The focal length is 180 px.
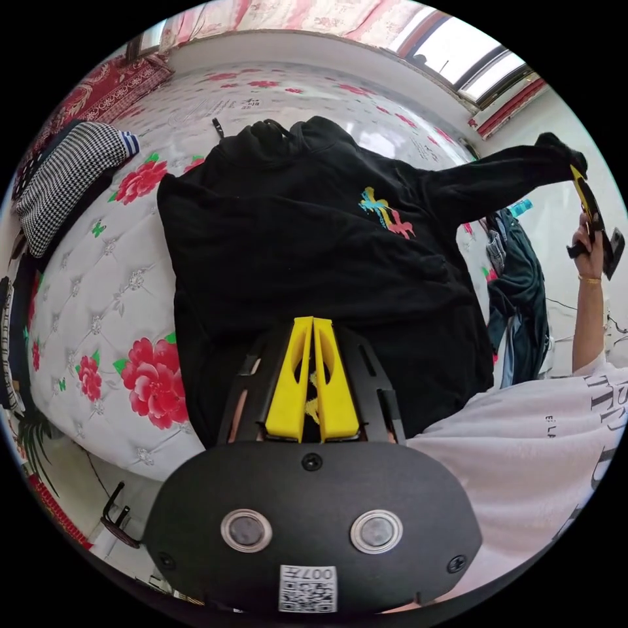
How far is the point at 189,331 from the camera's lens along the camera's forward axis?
0.223 m

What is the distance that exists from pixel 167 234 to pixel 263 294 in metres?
0.195

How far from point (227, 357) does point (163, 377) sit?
4.68 inches

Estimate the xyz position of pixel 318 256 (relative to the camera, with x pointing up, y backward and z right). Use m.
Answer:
(0.097, -0.270, 0.003)

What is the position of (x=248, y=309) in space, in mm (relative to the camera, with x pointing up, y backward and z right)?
(14, -244, -93)

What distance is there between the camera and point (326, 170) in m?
0.302

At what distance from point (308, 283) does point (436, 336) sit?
277mm

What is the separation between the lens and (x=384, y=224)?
33.2 centimetres

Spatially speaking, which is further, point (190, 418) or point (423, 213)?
point (423, 213)

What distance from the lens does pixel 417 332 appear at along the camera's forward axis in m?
0.314

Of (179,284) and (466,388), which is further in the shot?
(466,388)

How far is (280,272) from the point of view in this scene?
0.828 ft

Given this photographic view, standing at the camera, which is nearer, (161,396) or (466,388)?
(161,396)

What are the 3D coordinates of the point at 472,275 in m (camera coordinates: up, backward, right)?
(0.138, -0.438, 0.483)

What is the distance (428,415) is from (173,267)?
20.60 inches

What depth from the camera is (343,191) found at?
12.29 inches

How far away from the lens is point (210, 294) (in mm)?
228

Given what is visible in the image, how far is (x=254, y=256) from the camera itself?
0.807ft

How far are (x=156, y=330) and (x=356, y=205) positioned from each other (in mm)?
421

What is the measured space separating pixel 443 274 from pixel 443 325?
10.9cm

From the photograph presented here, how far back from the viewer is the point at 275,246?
0.256 m
